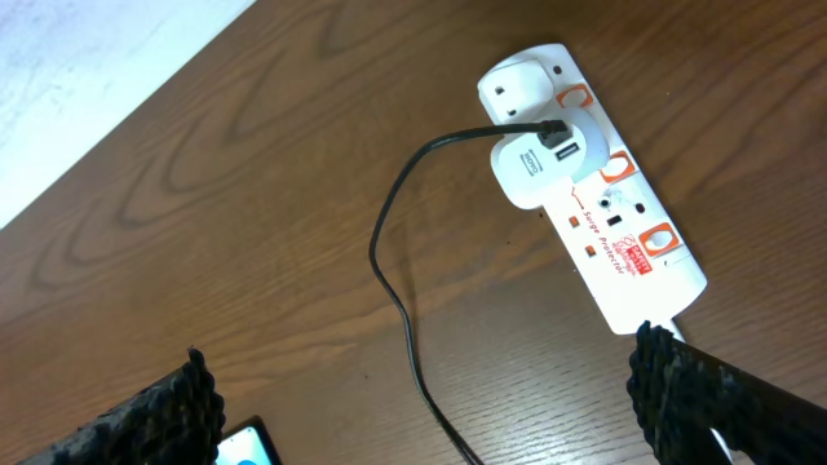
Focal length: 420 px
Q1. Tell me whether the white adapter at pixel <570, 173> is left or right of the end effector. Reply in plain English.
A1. The side of the gripper that the white adapter at pixel <570, 173> is on is the right.

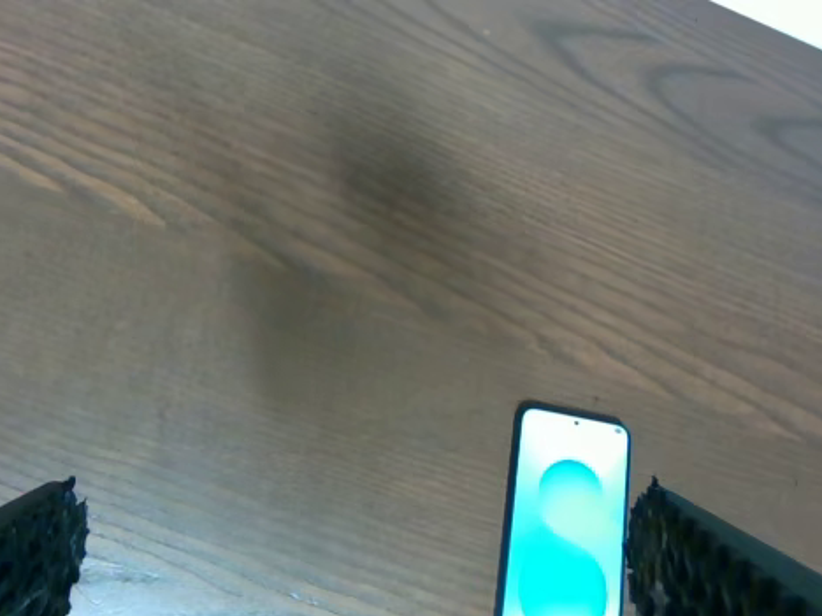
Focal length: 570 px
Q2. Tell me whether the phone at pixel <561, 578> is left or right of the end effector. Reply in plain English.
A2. The side of the gripper that the phone at pixel <561, 578> is on is the right.

